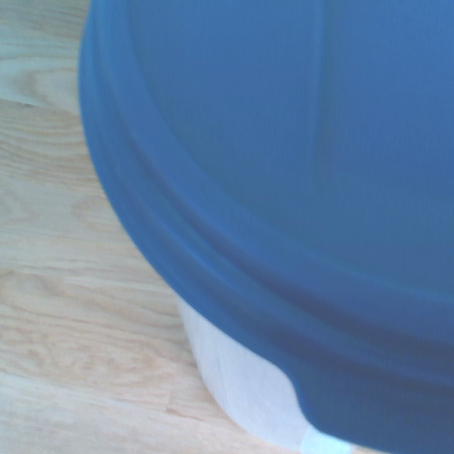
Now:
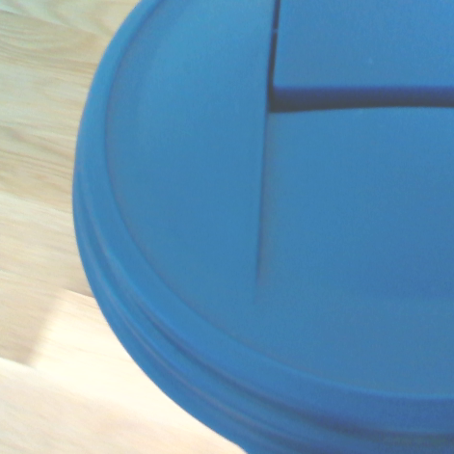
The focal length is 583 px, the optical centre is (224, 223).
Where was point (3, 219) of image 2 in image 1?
[38, 422]
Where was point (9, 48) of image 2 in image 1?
[29, 157]
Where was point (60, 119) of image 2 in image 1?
[106, 257]
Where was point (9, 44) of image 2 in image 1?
[28, 152]
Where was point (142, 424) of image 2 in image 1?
out of view
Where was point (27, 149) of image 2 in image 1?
[64, 307]
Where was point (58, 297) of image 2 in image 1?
out of view
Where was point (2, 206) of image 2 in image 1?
[36, 401]
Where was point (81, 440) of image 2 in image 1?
out of view
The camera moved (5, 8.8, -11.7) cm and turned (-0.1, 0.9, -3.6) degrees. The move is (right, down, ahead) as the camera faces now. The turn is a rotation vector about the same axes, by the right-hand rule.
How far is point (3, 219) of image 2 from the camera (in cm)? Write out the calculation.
Same point in image 1: (38, 422)
Lens distortion: small
Corrected for the turn = (38, 422) rotated by (0.1, -0.9, 3.6) degrees = (16, 410)
Shift in y = 410 − 219 = 191 px
Pixels from centre = 410 − 223 = 187 px
Depth = (focal length × move down − pixels from centre × move ahead) ÷ shift = (583 × 8.8 − 187 × (-11.7)) ÷ 191 = (5130.4 − (-2187.9)) ÷ 191 = 7318.3 ÷ 191 = 38.3 cm
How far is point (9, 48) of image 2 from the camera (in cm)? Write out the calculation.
Same point in image 1: (29, 157)
Lens distortion: small
Corrected for the turn = (29, 157) rotated by (0.1, -0.9, 3.6) degrees = (23, 143)
Shift in y = 143 − 48 = 95 px
Pixels from centre = 143 − 223 = -80 px
Depth = (focal length × move down − pixels from centre × move ahead) ÷ shift = (583 × 8.8 − (-80) × (-11.7)) ÷ 95 = (5130.4 − 936) ÷ 95 = 4194.4 ÷ 95 = 44.2 cm
